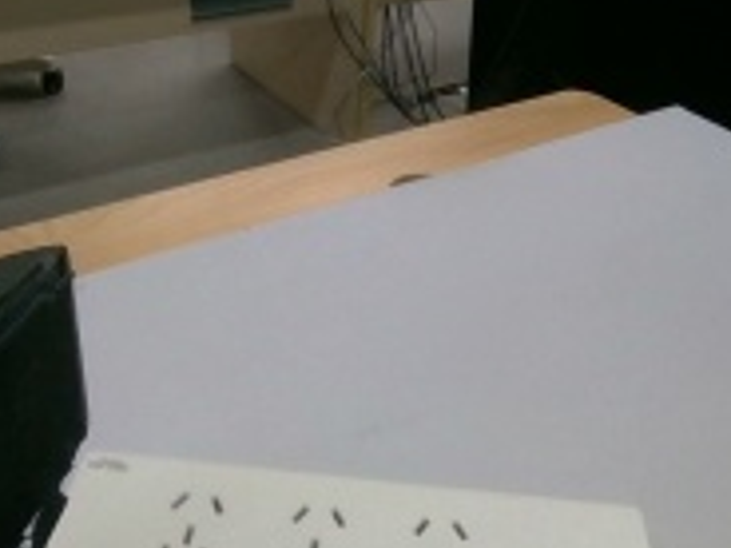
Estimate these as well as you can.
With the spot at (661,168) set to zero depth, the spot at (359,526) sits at -31 cm.
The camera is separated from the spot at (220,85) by 222 cm.
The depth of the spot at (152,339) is 43 cm.
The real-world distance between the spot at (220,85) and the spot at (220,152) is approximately 38 cm.
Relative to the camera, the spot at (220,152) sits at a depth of 191 cm.
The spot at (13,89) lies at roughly 210 cm from the camera.
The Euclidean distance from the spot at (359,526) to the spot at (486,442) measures 9 cm.
